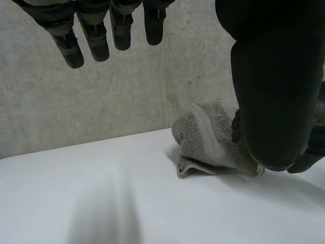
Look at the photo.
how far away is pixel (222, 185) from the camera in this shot About 34.1 cm.
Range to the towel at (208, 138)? About 36.6 cm.
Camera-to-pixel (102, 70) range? About 62.8 cm.
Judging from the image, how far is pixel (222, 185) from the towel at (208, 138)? About 8.5 cm.
